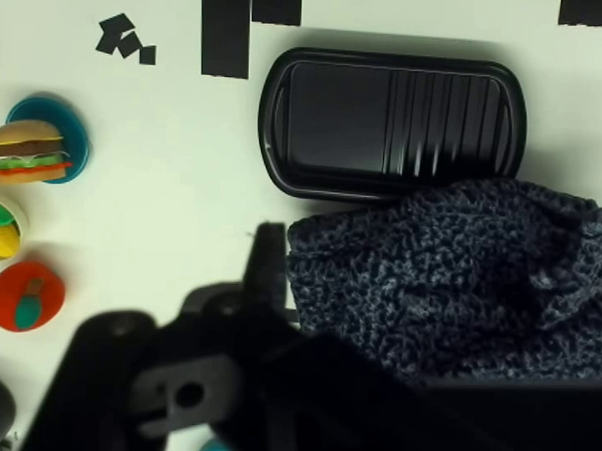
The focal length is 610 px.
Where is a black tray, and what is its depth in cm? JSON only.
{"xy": [335, 114], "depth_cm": 62.3}
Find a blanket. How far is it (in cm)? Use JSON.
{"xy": [411, 281], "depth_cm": 55.8}
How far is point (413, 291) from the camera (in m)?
0.555
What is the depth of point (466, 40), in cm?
58.9
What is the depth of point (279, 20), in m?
0.612
